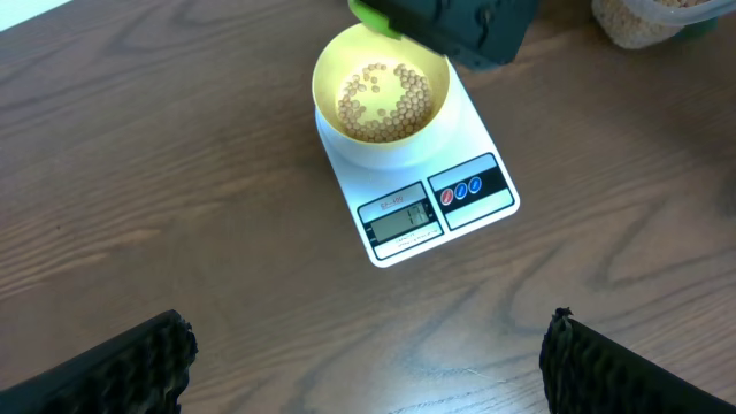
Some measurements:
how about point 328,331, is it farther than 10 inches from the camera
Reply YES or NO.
YES.
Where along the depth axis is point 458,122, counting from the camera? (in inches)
14.4
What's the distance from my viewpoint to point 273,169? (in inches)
15.7
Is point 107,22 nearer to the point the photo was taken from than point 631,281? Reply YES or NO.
NO.
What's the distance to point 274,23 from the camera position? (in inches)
17.5
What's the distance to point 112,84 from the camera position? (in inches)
17.6
